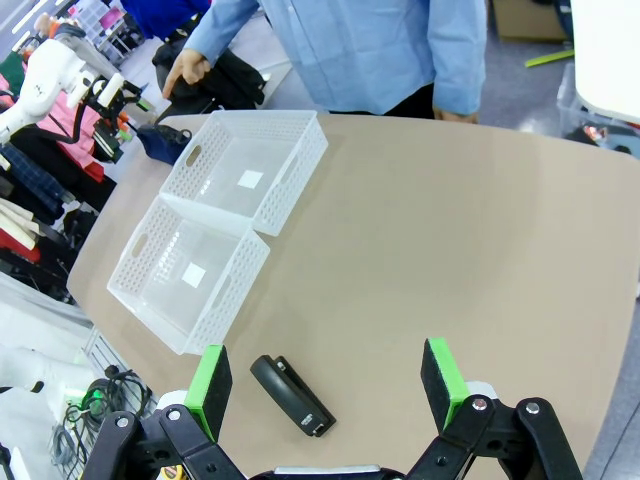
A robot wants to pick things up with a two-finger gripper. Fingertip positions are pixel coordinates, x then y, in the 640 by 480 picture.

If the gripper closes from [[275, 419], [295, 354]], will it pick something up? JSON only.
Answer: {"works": true}

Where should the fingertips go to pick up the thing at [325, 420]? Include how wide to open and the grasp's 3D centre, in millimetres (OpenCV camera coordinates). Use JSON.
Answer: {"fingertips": [[272, 409], [305, 369]], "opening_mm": 67, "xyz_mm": [-39, 178, 427]}

